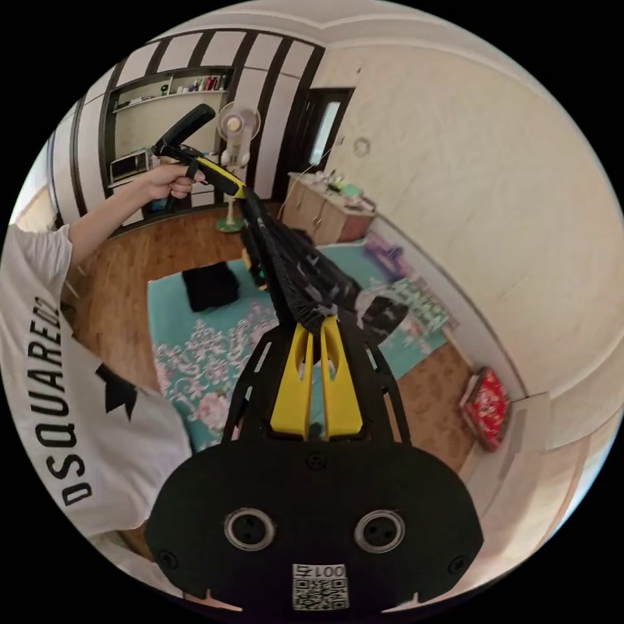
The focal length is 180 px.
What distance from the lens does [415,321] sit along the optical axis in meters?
1.382

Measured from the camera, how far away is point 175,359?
2.368ft

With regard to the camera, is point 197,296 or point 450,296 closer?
point 197,296

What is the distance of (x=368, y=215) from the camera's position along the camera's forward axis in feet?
5.564

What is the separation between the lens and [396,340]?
3.999 ft

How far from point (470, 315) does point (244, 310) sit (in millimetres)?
1867

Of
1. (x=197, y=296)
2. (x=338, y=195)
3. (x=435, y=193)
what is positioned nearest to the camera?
(x=197, y=296)

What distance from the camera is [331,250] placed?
1.651m

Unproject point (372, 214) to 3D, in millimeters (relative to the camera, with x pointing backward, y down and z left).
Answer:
(-1724, -1111, -626)

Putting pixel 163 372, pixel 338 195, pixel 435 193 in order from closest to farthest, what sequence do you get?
pixel 163 372 < pixel 435 193 < pixel 338 195

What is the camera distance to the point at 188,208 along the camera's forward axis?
2.252m

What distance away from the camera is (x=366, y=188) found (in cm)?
172.9

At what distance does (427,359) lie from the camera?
1216mm

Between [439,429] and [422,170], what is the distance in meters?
2.129

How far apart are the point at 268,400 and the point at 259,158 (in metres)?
3.475

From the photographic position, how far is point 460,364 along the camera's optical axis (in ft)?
4.307

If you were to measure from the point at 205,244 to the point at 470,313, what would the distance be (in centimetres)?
310.5

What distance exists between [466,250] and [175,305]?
2194 millimetres

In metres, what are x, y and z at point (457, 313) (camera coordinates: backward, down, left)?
(-1.415, -0.046, -1.359)

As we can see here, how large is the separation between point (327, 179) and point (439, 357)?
237.6 centimetres

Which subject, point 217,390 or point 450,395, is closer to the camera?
point 217,390

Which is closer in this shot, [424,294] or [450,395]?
[450,395]

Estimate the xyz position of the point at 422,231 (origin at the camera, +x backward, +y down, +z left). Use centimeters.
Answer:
(-145.1, -83.4, -103.6)
